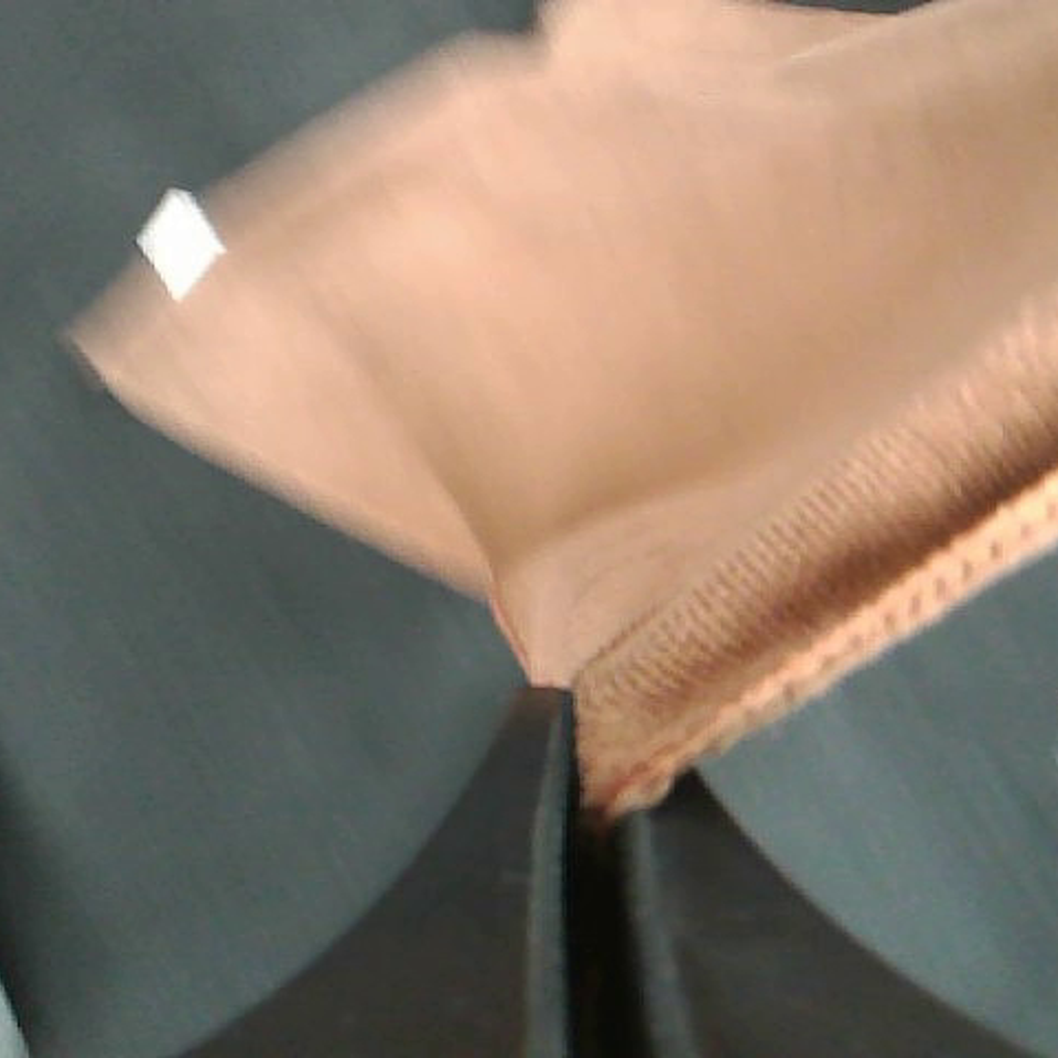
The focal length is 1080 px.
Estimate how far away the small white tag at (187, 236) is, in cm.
42.6
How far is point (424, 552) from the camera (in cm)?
42.2
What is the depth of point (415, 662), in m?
0.425
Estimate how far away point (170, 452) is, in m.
0.432
